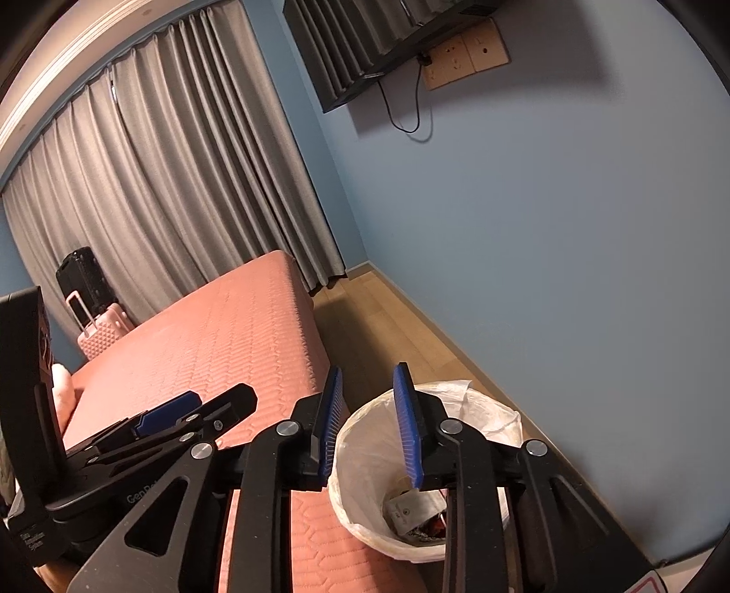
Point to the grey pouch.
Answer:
(413, 504)

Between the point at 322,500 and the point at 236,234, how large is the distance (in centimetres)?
158.5

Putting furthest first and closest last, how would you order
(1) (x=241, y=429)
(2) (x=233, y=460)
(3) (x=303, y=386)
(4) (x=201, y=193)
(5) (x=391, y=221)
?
(4) (x=201, y=193) → (5) (x=391, y=221) → (3) (x=303, y=386) → (1) (x=241, y=429) → (2) (x=233, y=460)

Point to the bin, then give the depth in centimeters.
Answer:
(347, 460), 34.7 centimeters

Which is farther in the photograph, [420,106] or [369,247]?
[369,247]

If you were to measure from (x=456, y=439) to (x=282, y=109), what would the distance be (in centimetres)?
181.1

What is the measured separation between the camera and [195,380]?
60.3 cm

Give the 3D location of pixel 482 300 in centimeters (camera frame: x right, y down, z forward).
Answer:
(32.2, -2.0, 75.4)

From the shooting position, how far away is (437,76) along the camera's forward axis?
0.42 metres

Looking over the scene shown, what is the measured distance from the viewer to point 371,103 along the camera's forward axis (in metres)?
0.74

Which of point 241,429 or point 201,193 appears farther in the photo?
point 201,193

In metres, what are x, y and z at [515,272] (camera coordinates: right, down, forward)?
(0.325, -0.079, 0.560)

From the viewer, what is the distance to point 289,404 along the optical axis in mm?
467

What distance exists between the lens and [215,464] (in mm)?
60

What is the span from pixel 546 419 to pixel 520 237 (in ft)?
1.68

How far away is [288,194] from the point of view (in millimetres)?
1568

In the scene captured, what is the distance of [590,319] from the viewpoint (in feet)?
1.28

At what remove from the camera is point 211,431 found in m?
0.11

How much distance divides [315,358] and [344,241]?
4.281ft
